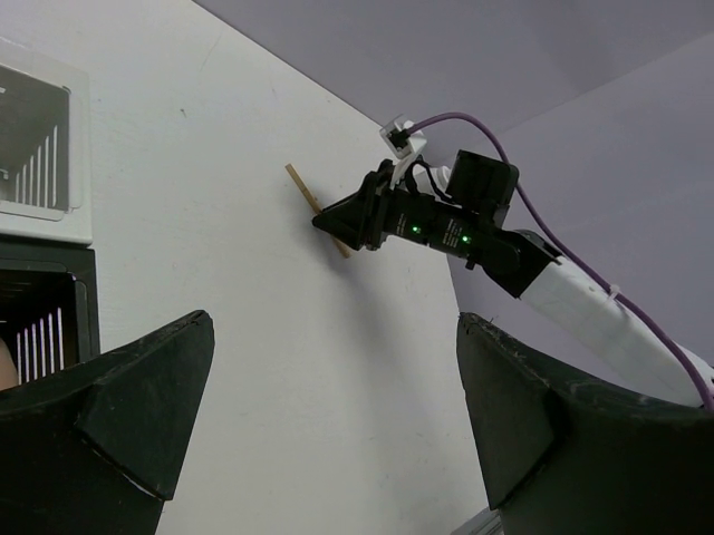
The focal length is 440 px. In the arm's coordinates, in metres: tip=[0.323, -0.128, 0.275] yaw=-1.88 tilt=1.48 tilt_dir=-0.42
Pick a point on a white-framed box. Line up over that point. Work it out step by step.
White-framed box: at (45, 229)
Where the gripper would land: (37, 422)
Offset right in the picture ≈ -0.064 m
Offset up in the picture ≈ 0.062 m
Picture right, in the arm's axes = (cos(yaw), sin(yaw)) = (cos(-1.88), sin(-1.88)) = (-0.304, -0.953)
Picture up, in the arm's axes = (-sin(yaw), cos(yaw)) = (0.953, -0.304)
Move = offset right * picture right + offset up * picture up = -0.064 * (-0.304, -0.953) + 0.062 * (0.953, -0.304) = (0.079, 0.042) m
New position = tip + move = (0.323, -0.128) + (0.079, 0.042) = (0.402, -0.086) m
Distance to move = sqrt(0.079^2 + 0.042^2) = 0.089 m
Lined up already (within 0.02 m)? 0.089 >= 0.02, so no
